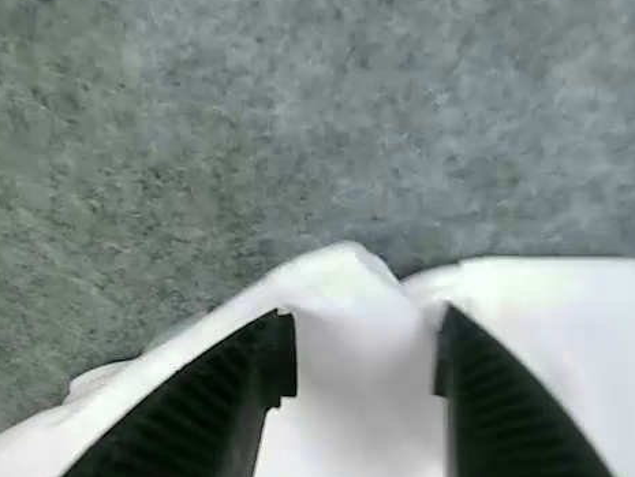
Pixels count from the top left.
**Question:** Find which of the point at [529, 425] and the point at [374, 197] lies farther from the camera.
A. the point at [374, 197]
B. the point at [529, 425]
**Answer:** A.

**Question:** I'd like the distance from the camera to the point at [572, 97].
A. 124 mm
B. 235 mm
C. 445 mm
D. 844 mm
**Answer:** A.

**Question:** What depth does the camera see the point at [107, 268] at?
A. 92 mm
B. 166 mm
C. 299 mm
**Answer:** B.

**Question:** Figure out whether the point at [455, 185] or the point at [27, 315] is nearer the camera.
A. the point at [27, 315]
B. the point at [455, 185]
**Answer:** B.

